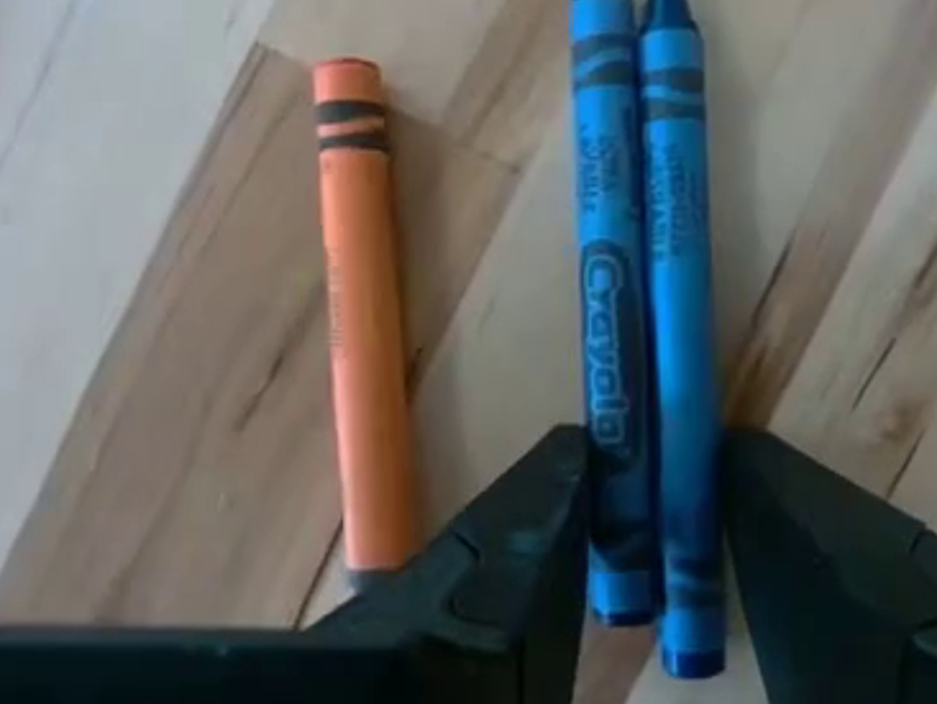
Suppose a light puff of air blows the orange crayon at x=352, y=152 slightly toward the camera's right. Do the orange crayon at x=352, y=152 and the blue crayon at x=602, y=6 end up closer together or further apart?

Closer together

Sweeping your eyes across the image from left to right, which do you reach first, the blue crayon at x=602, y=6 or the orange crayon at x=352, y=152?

The orange crayon

